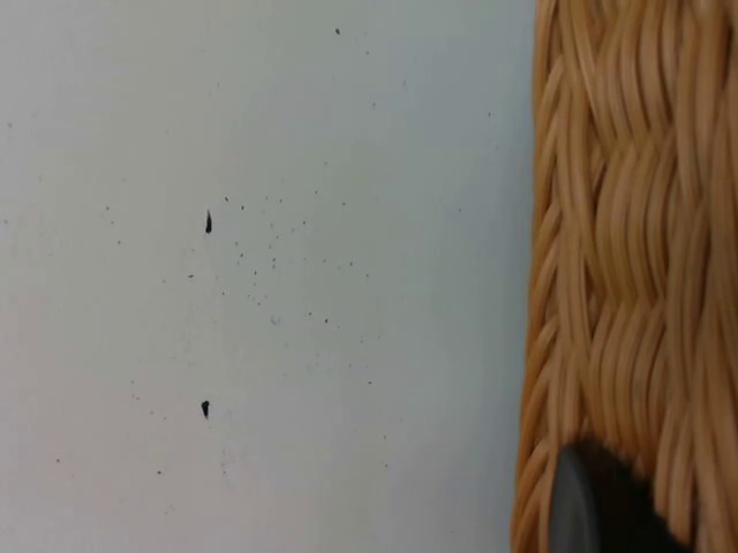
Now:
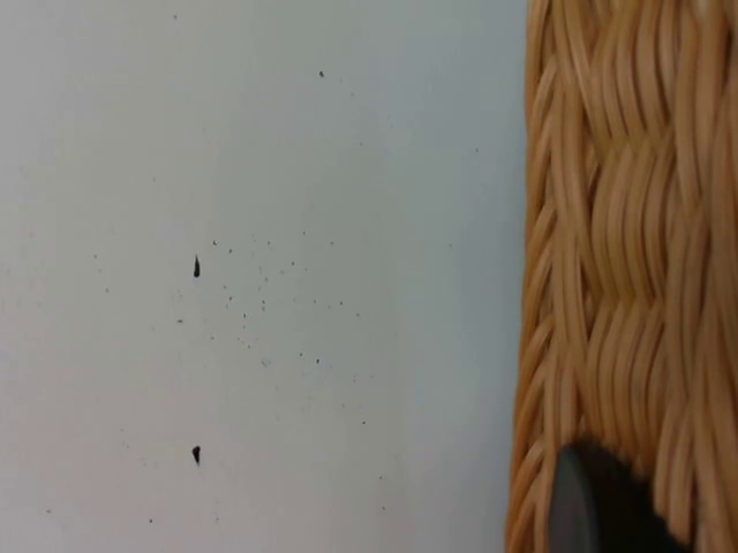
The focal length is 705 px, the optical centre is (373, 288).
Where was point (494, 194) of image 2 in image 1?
[503, 194]
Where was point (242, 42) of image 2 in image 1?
[260, 39]
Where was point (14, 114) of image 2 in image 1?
[35, 107]
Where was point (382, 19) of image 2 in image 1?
[398, 18]
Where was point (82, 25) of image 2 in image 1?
[103, 20]
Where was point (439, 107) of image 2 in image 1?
[452, 107]
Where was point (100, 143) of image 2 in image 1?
[119, 137]
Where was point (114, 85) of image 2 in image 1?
[134, 80]
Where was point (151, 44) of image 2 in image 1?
[171, 39]
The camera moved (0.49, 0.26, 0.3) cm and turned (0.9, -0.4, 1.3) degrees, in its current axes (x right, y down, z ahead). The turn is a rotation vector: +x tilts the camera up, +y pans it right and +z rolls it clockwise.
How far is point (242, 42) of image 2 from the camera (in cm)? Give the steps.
In image 1: (260, 39)
Lens distortion: small
Without the rotation = (260, 39) rotated by (-0.9, 0.4, -1.3) degrees = (260, 54)
Disparity in x = 260 - 242 = 18 px
Pixels from centre = 260 - 373 = -113 px
Depth = (focal length * move right - pixels from centre * move ahead) / disparity = (705 * 0.49 - (-113) * 0.3) / 18 = (345.45 - (-33.9)) / 18 = 379.35 / 18 = 21.1 cm
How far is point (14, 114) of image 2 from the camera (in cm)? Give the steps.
In image 1: (35, 107)
Lens distortion: small
Without the rotation = (35, 107) rotated by (-0.9, 0.4, -1.3) degrees = (38, 127)
Disparity in x = 38 - 14 = 24 px
Pixels from centre = 38 - 373 = -335 px
Depth = (focal length * move right - pixels from centre * move ahead) / disparity = (705 * 0.49 - (-335) * 0.3) / 24 = (345.45 - (-100.5)) / 24 = 445.95 / 24 = 18.6 cm
